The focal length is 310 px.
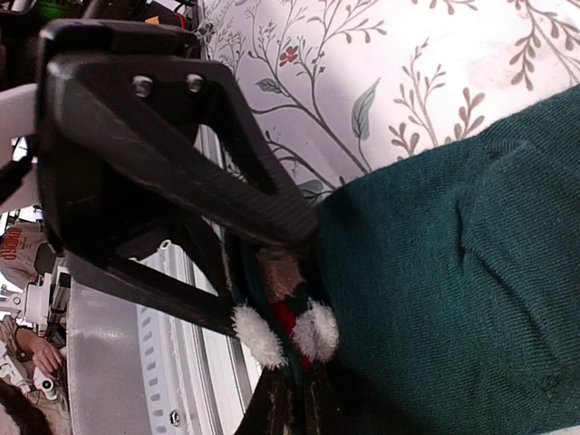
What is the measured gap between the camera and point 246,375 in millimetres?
124

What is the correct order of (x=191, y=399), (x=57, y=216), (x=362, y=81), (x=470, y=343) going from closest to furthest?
(x=470, y=343) → (x=57, y=216) → (x=362, y=81) → (x=191, y=399)

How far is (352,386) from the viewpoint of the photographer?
0.083m

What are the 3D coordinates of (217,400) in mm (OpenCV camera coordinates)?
(-37, 91, 131)

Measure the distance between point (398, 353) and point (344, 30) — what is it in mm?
146

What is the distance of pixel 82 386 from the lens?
323mm

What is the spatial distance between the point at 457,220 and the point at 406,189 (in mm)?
19

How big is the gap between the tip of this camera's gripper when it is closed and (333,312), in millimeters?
25

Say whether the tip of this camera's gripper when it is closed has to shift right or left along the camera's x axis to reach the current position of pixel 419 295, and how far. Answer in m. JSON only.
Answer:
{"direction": "right", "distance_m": 0.033}

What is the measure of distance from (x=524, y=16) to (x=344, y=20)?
0.092 meters

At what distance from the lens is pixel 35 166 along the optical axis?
0.293ft

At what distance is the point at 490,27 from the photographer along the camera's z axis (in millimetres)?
84

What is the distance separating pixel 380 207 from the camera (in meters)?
0.092

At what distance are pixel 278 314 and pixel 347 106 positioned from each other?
0.087 metres

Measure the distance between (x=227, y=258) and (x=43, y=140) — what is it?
0.075m

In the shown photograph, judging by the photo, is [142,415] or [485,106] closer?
[485,106]

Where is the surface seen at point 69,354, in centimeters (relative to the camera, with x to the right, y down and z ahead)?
(-40.2, 25.3, 41.9)

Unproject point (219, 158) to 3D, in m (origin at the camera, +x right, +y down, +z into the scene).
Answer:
(-0.044, -0.035, 0.185)

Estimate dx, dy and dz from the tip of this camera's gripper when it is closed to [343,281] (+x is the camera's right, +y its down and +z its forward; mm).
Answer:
(15, -32, 1)

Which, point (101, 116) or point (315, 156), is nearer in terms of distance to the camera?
point (101, 116)

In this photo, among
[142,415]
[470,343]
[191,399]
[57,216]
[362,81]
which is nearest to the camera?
[470,343]

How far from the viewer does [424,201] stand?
8.3cm

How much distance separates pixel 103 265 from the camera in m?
0.094

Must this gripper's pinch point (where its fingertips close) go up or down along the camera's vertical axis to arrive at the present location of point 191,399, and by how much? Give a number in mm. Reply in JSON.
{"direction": "down", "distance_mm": 49}

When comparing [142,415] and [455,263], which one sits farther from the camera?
[142,415]

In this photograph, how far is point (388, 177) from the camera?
9.2 cm
